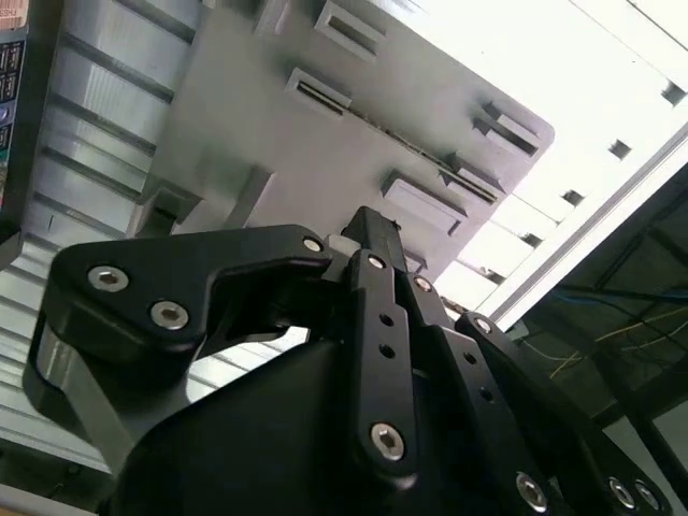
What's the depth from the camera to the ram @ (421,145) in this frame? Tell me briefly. Roughly 26.8 centimeters.
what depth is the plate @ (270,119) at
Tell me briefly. Depth: 26.5 centimeters.
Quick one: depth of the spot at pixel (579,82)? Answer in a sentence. That's 25.2 centimeters.
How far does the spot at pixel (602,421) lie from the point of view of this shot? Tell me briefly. Depth: 165.8 centimeters.
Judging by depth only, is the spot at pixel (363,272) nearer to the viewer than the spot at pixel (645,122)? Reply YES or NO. YES.
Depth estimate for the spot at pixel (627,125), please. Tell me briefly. 26.4 centimeters.
